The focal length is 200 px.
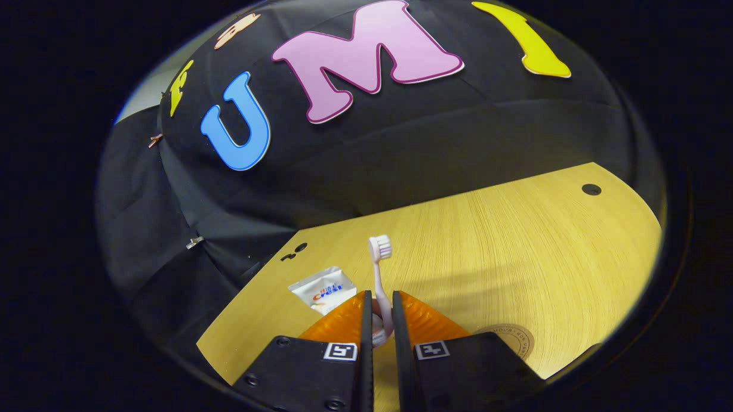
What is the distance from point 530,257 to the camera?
184 millimetres

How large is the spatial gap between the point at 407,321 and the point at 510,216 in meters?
0.315

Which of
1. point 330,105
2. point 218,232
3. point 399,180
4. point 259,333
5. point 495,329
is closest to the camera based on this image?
point 495,329

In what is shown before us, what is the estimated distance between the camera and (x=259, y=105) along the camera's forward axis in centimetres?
38.8

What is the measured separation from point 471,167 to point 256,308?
0.649 m

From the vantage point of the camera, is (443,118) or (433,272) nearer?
(433,272)

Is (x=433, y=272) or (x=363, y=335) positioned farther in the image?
(x=433, y=272)

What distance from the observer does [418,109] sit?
33.9 centimetres

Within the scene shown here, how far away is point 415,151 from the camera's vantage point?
1.333 ft

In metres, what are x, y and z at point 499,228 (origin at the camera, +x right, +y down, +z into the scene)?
(0.233, 0.044, 0.274)

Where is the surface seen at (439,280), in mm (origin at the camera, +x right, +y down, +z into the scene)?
(107, 125, 247)

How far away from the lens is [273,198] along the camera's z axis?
610 mm

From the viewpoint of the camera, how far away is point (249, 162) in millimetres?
514

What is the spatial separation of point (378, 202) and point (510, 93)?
1.556 feet

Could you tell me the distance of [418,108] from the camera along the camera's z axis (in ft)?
1.109

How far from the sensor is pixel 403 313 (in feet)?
0.330

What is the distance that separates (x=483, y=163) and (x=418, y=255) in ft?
0.939

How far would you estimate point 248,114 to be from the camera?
40.6cm

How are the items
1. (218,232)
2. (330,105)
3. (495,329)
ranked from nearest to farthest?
1. (495,329)
2. (330,105)
3. (218,232)

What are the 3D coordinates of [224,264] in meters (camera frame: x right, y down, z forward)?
(-0.807, 0.366, 0.807)

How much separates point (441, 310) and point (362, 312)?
152 millimetres

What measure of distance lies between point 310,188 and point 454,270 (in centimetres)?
45.9

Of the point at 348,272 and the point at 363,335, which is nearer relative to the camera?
the point at 363,335
